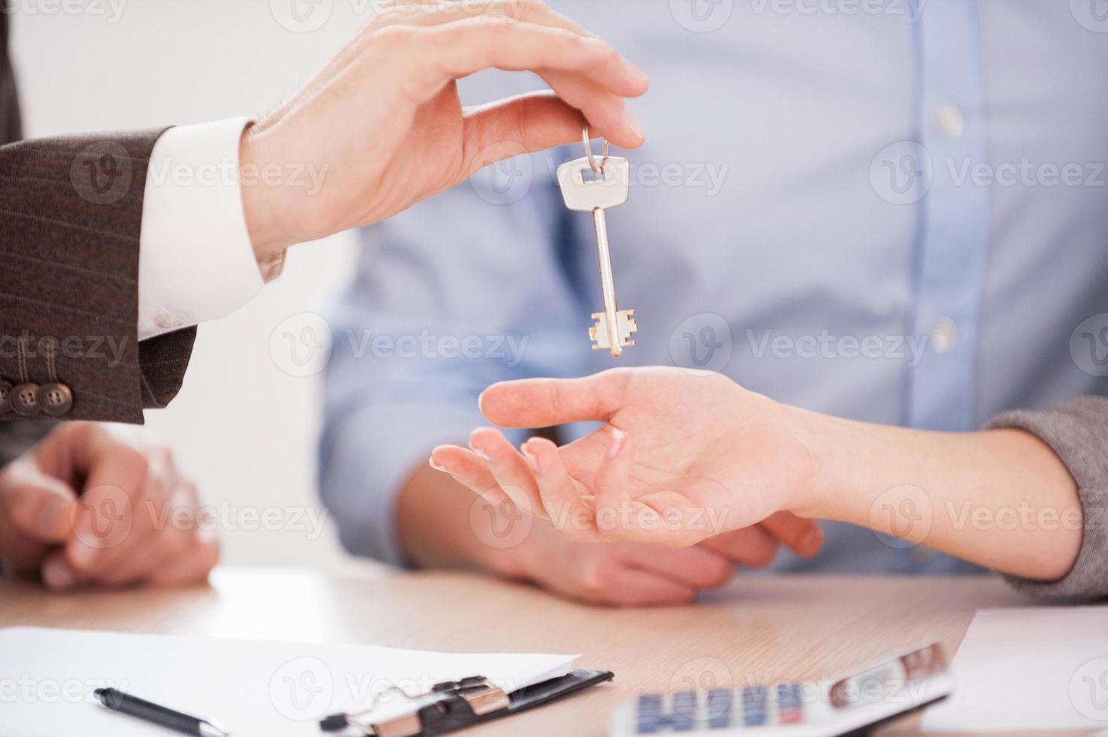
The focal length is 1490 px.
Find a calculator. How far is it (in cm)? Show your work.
Pixel: (796, 703)
Endpoints: (613, 726), (952, 683)
Size in pixels = sqrt((952 - 613)**2 + (726 - 683)**2) = 342 px
Actual size ~ 11.7 cm
Depth = focal length * actual size / size in pixels = 1490 * 11.7 / 342 = 51.0 cm
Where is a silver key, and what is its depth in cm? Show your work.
Pixel: (597, 203)
Endpoints: (586, 128), (617, 356)
Size in pixels = sqrt((617 - 586)**2 + (356 - 128)**2) = 230 px
Actual size ~ 9.8 cm
Depth = focal length * actual size / size in pixels = 1490 * 9.8 / 230 = 63.5 cm
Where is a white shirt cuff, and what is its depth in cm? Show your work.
Pixel: (194, 231)
Endpoints: (185, 326), (205, 124)
Size in pixels = sqrt((205 - 185)**2 + (326 - 124)**2) = 203 px
Actual size ~ 8.7 cm
Depth = focal length * actual size / size in pixels = 1490 * 8.7 / 203 = 63.9 cm
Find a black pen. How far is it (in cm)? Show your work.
Pixel: (156, 714)
Endpoints: (93, 693), (229, 736)
Size in pixels = sqrt((229 - 93)**2 + (736 - 693)**2) = 143 px
Actual size ~ 5.2 cm
Depth = focal length * actual size / size in pixels = 1490 * 5.2 / 143 = 54.2 cm
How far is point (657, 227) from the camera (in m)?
0.932
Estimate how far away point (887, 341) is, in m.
0.895
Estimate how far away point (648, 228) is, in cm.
93.4
